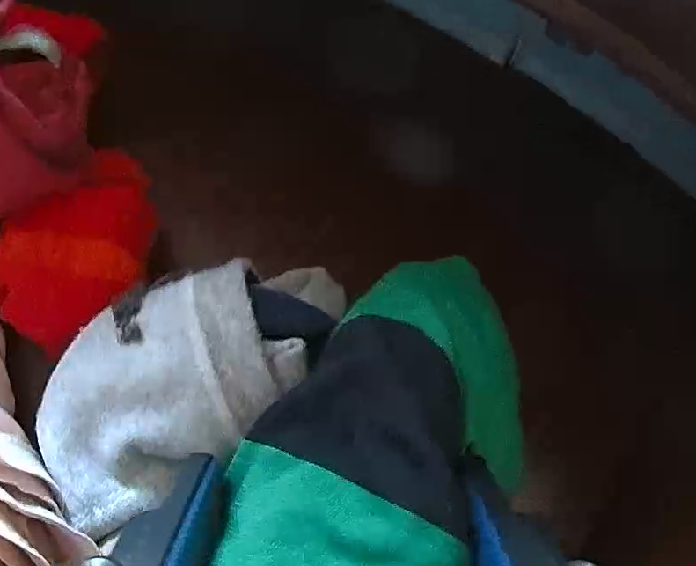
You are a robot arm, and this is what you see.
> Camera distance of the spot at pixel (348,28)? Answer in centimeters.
I'd estimate 22.6 centimeters.
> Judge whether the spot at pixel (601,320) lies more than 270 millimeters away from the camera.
no
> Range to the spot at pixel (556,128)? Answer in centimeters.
Roughly 21.1 centimeters from the viewpoint.
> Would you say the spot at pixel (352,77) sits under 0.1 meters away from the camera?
no
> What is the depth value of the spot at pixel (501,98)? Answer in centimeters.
21.5 centimeters, roughly.
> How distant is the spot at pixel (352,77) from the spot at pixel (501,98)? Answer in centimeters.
That's roughly 6.3 centimeters.
